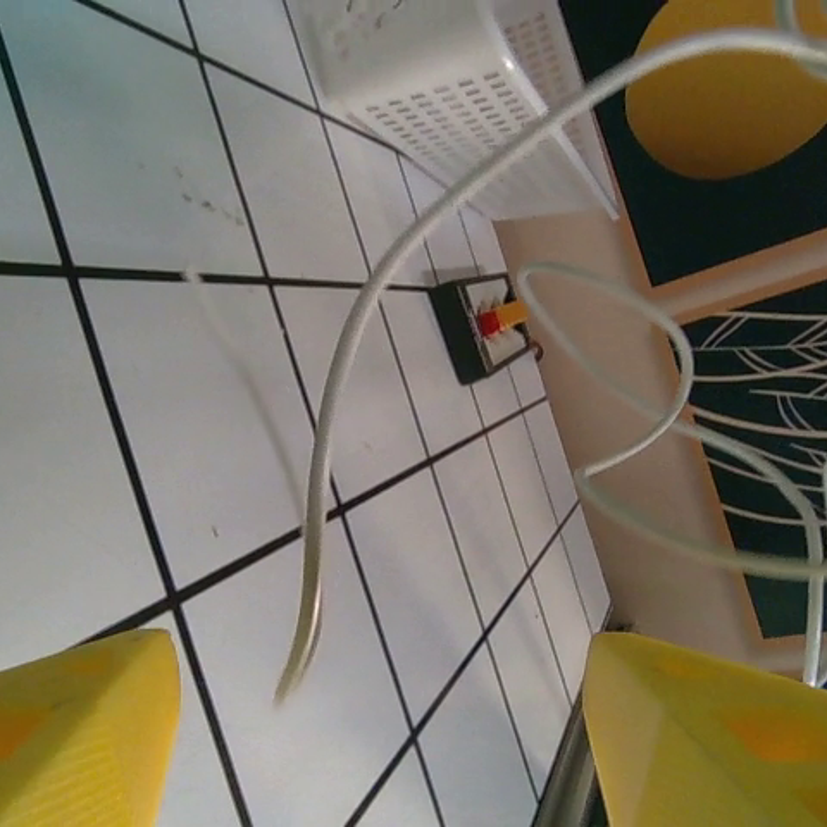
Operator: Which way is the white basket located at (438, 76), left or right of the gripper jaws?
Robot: right
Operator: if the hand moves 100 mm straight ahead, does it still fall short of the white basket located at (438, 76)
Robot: yes
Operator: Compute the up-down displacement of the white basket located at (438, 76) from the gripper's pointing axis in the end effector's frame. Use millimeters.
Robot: 74 up
